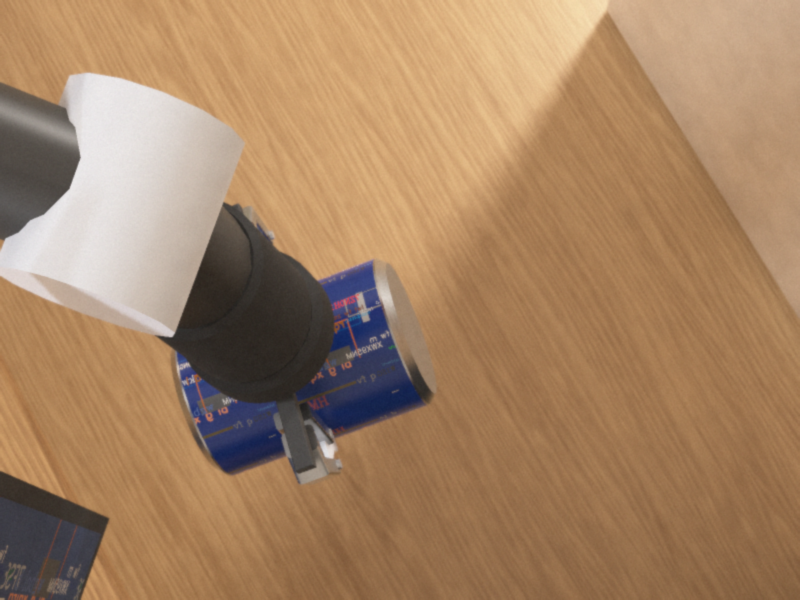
For this image, determine the depth of the surface at (785, 33). In m, please. Tell me briefly.
Answer:
The depth is 1.47 m.
Is the surface at (341, 244) further away from the camera than the surface at (52, 183)?
Answer:
Yep
What's the camera's distance to the surface at (5, 353) (m)? Tell me briefly.
Answer:
1.85 m, roughly.
In this picture, how far from the camera is the surface at (524, 35) (m)? Tell me briefly.
Answer:
I'd estimate 1.92 m.
Find the real distance, not the image one, between the surface at (52, 183) and the surface at (217, 168). In m, please. Tell me briefly.
Answer:
My estimate is 0.06 m.
From the surface at (524, 35), how far is the surface at (5, 353) (m)? Tell me briefly.
Answer:
The distance is about 0.65 m.
How far is the surface at (184, 131) from where the picture was taken (m)? Tell me briefly.
Answer:
That's 0.61 m.
